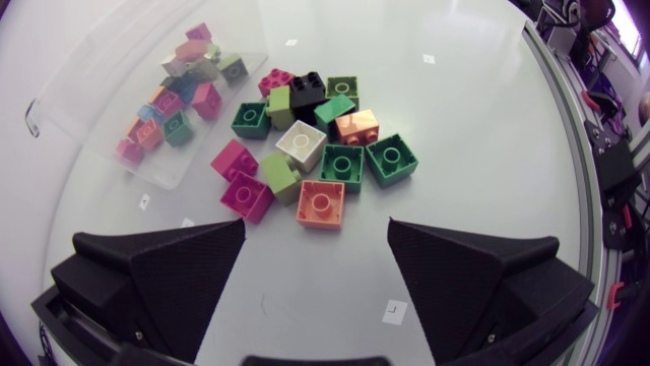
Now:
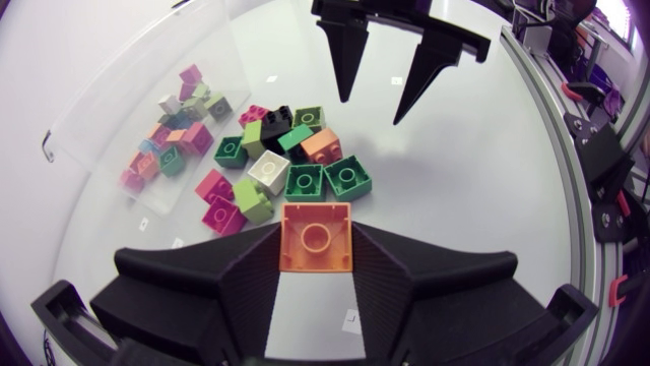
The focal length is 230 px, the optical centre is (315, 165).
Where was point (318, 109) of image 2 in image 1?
[353, 79]
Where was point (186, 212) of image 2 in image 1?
[196, 189]
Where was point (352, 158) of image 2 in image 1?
[396, 137]
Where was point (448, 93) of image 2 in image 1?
[479, 79]
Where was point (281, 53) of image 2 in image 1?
[299, 17]
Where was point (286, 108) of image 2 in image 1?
[316, 75]
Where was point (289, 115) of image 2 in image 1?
[321, 83]
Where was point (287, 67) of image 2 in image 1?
[308, 32]
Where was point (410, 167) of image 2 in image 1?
[449, 151]
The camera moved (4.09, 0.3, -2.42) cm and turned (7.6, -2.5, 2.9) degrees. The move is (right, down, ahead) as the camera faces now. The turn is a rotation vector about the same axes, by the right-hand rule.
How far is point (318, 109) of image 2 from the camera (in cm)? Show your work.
Same point in image 1: (353, 79)
Lens distortion: small
With the camera's turn undone = (353, 79) rotated by (-7.6, 2.5, -2.9) degrees = (358, 110)
Disparity in x = 358 - 318 = 40 px
Pixels from centre = 358 - 315 = 43 px
Depth = (focal length * move right - pixels from centre * move ahead) / disparity = (230 * 4.09 - 43 * (-2.42)) / 40 = (940.7 - (-104.06)) / 40 = 1044.76 / 40 = 26.1 cm
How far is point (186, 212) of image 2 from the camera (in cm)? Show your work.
Same point in image 1: (196, 189)
Lens distortion: too large to triangulate
Estimated depth ~ 23.8 cm
